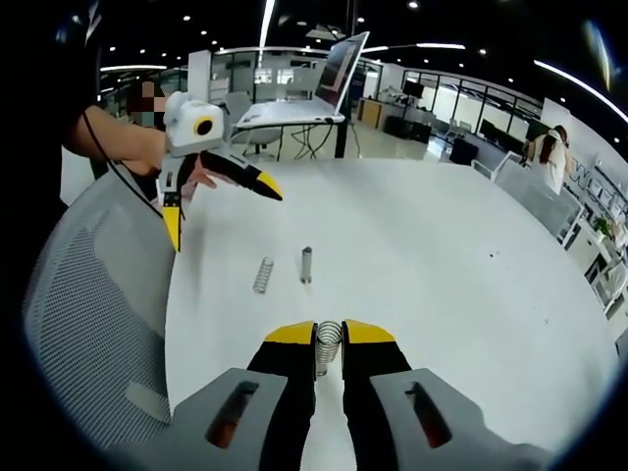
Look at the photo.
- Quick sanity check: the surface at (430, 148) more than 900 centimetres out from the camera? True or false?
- false
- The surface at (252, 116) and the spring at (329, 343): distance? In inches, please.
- About 22.3 inches apart.
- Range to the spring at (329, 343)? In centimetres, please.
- About 10.9 centimetres from the camera.
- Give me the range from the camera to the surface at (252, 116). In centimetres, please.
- Somewhere near 47.9 centimetres.
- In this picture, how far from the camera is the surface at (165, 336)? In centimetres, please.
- Somewhere near 17.7 centimetres.
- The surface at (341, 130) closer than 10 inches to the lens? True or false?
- false
